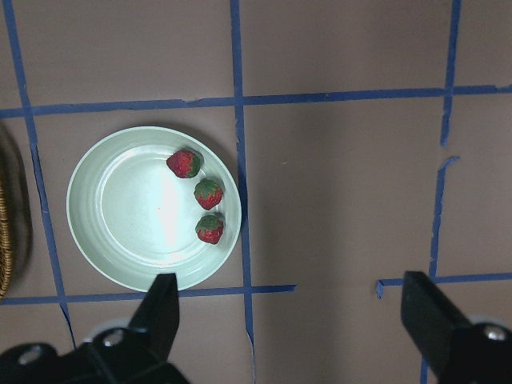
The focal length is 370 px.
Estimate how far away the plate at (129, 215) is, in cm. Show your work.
True size ≈ 19.7 cm
Edge pixels: (67, 212), (240, 205)
Size in pixels = √((240 − 67)² + (212 − 205)²) = 173 px
Distance = focal length × true size / size in pixels = 370 × 19.7 / 173 = 42.1 cm
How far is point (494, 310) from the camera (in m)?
0.497
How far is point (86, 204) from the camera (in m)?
0.434
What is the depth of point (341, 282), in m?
0.482
